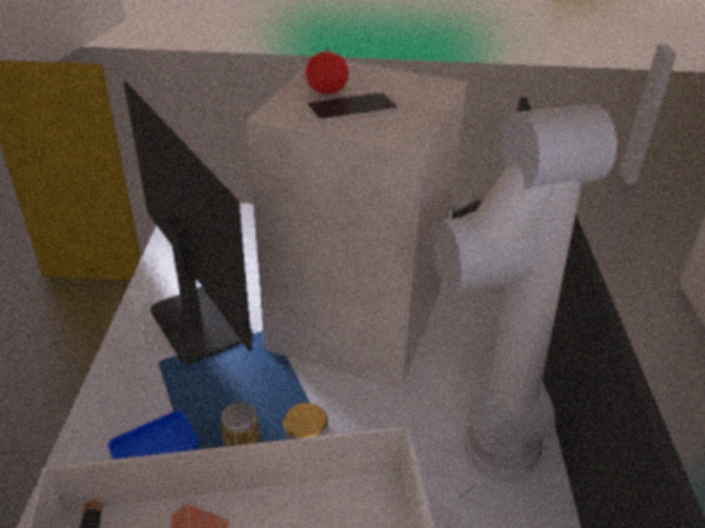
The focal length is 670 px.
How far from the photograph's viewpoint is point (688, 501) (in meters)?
0.81

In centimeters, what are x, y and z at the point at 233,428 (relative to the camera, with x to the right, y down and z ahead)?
(-20.3, 28.0, 117.0)

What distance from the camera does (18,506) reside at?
2.22 metres

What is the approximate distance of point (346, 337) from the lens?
1372 millimetres

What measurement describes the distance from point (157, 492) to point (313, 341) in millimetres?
413

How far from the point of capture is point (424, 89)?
1270 millimetres

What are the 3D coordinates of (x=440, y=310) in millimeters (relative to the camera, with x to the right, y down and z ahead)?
(209, 109, 1601)

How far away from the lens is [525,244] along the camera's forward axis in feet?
3.18

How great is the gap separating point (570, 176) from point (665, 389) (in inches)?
82.12

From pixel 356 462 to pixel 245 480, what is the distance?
197 millimetres

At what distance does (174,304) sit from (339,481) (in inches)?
23.68

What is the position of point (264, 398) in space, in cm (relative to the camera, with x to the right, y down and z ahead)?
(-17.7, 27.1, 138.0)

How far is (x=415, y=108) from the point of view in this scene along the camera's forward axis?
1.20 meters

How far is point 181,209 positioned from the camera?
1.36 metres

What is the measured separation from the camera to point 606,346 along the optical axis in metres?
1.07

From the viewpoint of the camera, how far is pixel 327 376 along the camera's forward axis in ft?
4.70
